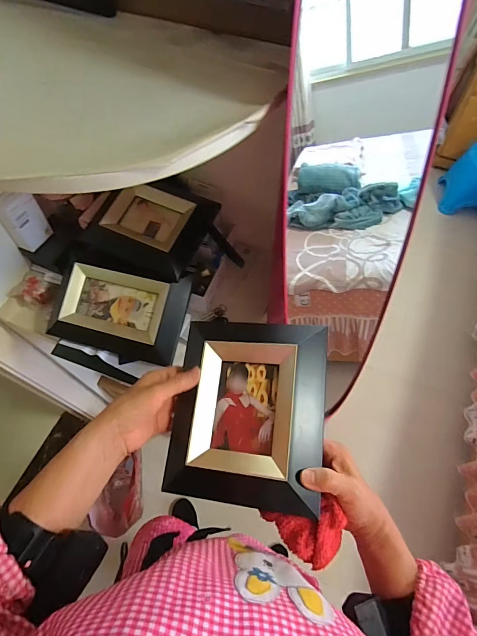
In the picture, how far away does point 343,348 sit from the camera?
151.2cm

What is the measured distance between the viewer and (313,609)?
0.265 metres

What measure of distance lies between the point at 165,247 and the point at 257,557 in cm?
47.3

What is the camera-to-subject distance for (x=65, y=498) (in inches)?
12.96

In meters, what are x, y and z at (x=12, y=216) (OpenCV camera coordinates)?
(-0.400, -0.180, 0.632)

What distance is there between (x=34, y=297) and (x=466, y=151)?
2.090m

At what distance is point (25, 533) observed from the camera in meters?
0.304

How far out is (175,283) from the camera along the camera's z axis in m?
0.629

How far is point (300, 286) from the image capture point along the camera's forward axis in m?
1.402

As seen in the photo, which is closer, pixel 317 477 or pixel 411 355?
pixel 317 477

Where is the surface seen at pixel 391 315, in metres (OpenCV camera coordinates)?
(0.832, -0.014, 1.945)

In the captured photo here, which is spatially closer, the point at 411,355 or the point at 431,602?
the point at 431,602

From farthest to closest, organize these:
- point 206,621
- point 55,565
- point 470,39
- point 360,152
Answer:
1. point 360,152
2. point 470,39
3. point 55,565
4. point 206,621

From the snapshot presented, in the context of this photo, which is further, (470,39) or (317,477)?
(470,39)

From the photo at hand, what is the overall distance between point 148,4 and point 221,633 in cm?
65.2

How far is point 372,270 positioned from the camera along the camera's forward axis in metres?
1.317

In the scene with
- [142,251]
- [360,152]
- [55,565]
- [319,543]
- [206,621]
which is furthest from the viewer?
[360,152]

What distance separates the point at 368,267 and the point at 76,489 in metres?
1.232

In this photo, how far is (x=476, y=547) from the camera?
1.031 meters

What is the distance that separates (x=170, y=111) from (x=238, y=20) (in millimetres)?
162

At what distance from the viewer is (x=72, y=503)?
0.333 metres

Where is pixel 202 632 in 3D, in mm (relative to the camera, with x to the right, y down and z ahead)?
(-22, 193, 220)

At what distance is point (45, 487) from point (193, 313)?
42.6cm
